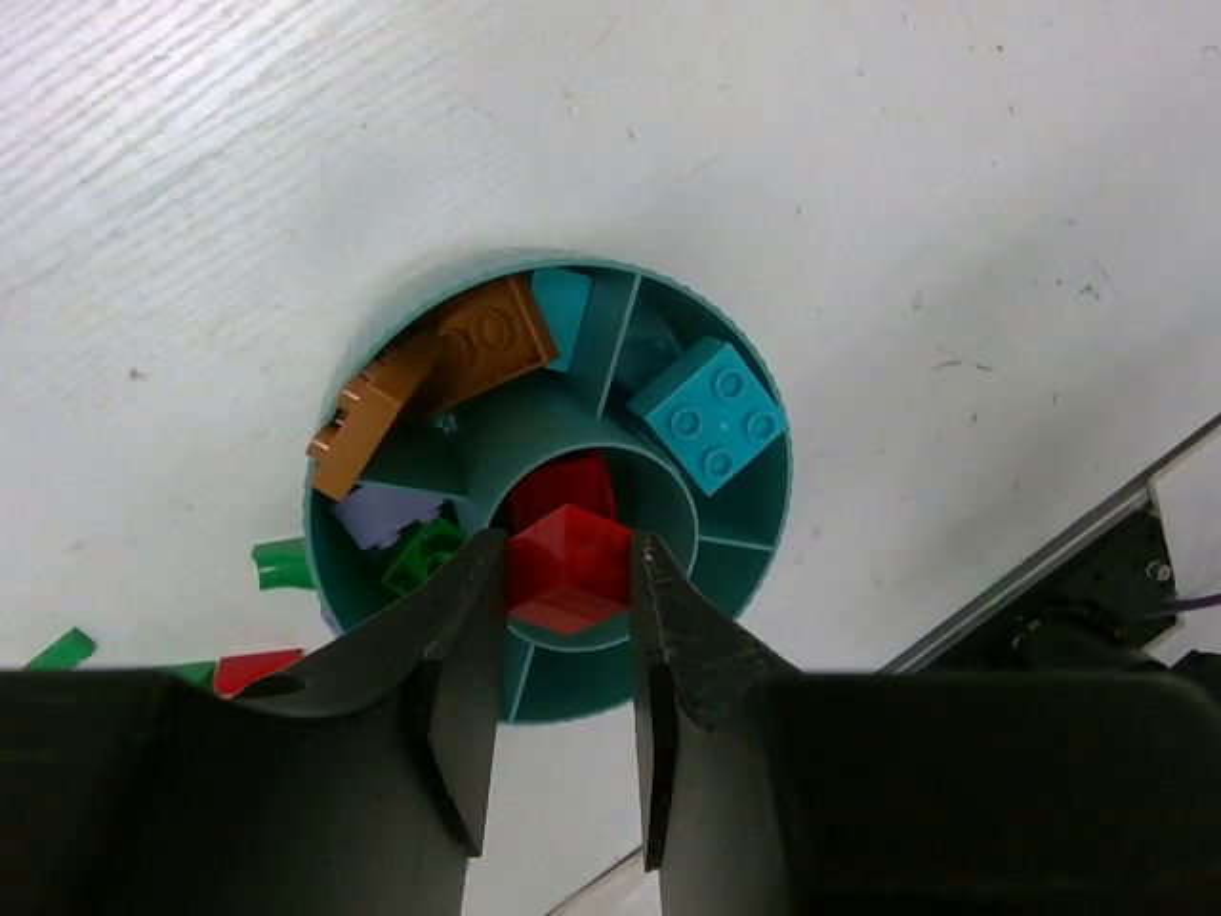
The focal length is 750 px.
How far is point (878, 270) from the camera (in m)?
0.334
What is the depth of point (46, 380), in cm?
25.5
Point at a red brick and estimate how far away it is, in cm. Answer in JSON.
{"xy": [571, 567], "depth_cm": 13.9}
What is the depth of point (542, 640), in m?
0.213
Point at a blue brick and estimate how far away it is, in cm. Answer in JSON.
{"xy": [712, 418], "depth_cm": 21.0}
